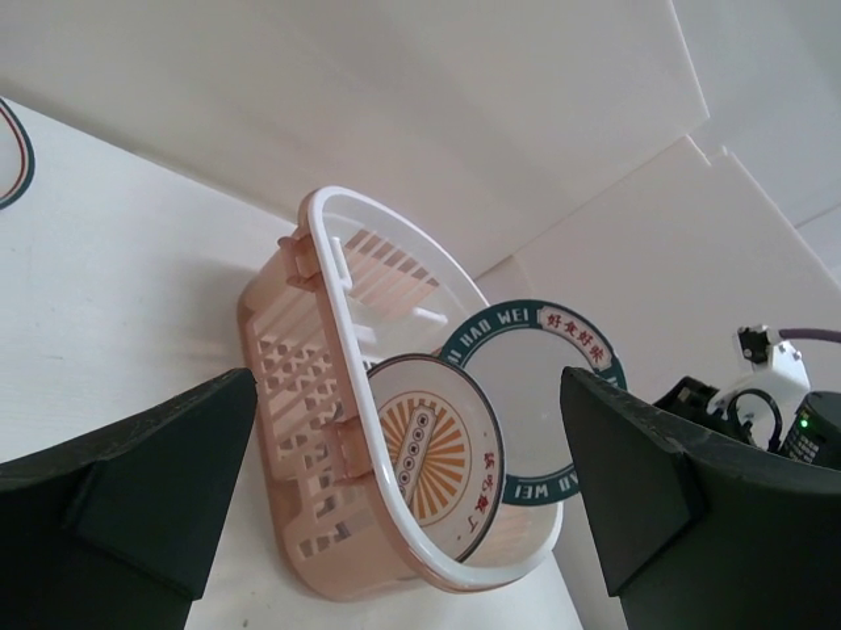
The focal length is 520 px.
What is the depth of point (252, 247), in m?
0.639
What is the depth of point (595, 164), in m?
0.858
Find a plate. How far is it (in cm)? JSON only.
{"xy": [442, 433], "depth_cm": 46.3}
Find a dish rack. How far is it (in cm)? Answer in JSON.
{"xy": [343, 532], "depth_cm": 38.9}
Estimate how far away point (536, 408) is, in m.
0.497
